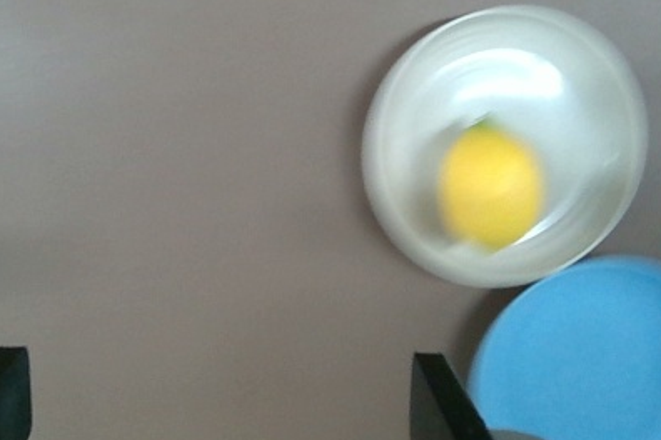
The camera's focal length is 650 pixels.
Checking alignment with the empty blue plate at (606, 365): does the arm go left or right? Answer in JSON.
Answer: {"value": "right"}
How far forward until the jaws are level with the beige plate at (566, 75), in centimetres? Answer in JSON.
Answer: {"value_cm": 31.4}
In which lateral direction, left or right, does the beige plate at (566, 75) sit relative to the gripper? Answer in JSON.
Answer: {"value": "right"}
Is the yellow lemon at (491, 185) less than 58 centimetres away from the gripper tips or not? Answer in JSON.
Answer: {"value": true}
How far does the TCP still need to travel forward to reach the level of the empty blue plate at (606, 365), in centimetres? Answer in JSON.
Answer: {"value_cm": 32.3}
